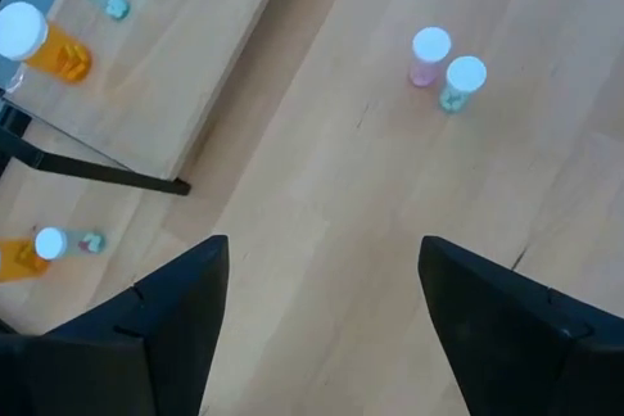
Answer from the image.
Suppose two grippers wait at opposite side edges of the image. Which one, left or right, has the longer reach to the white cap @ (19, 23)?
A. left
B. right
=> B
If the gripper's shell got scuffed by the white cap @ (19, 23), which side, left or right in the camera's view, would the scuff most likely be on?
A. right
B. left
=> B
On which side of the small bottle @ (468, 69), left or right as the camera sees it, should a brace go so it doesn't tip when the gripper pushes it sideways?
A. right
B. left
=> A
If the gripper swept sideways toward the small bottle @ (468, 69), which of its sides, left or right, would the gripper reach first, as seen from the camera?
A. left
B. right
=> A
